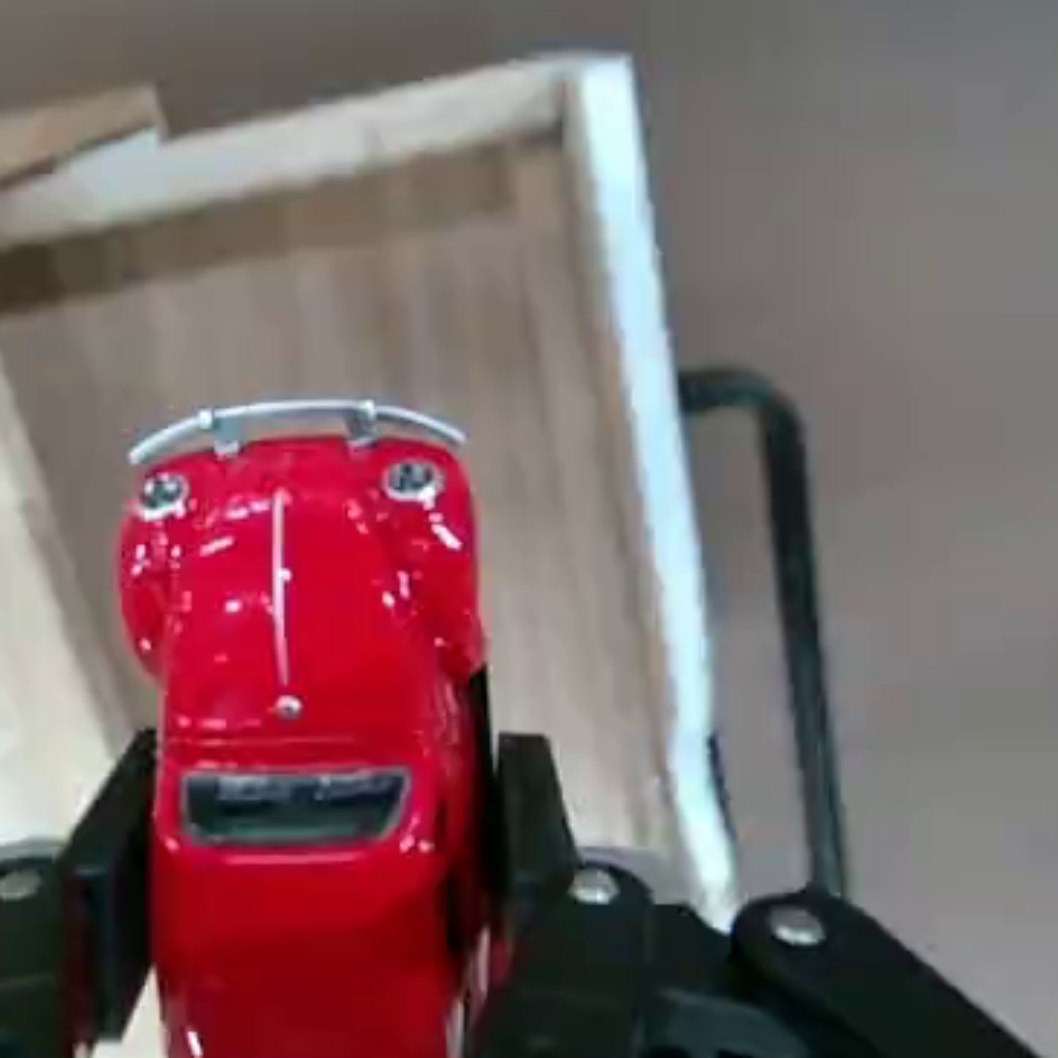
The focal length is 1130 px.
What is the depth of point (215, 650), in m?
0.124
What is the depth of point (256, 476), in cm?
13.3
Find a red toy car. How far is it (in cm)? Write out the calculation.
Location: (300, 566)
Edge pixels: (159, 766), (489, 742)
Apparent size = √((489 - 159)² + (766 - 742)²) = 331 px
Actual size ≈ 3.9 cm
Distance from the camera = focal length × actual size / apparent size = 1130 × 3.9 / 331 = 13.3 cm
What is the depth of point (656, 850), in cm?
31.6
